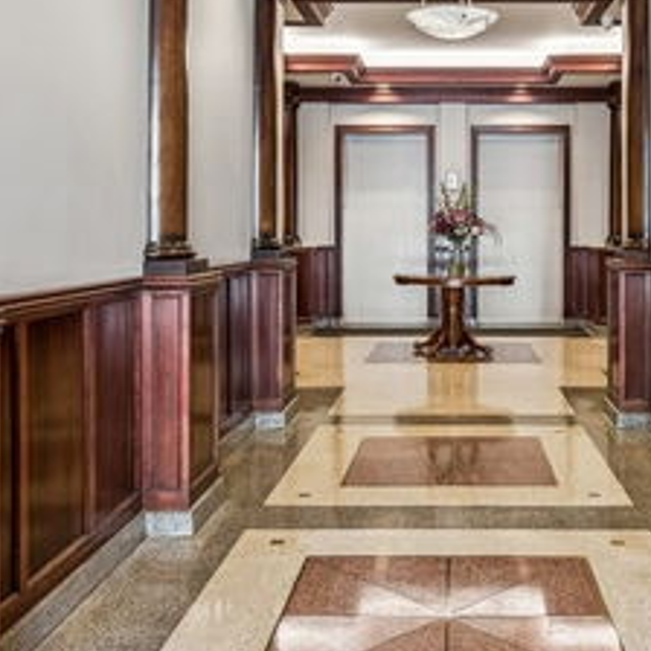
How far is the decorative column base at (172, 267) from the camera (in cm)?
352.0
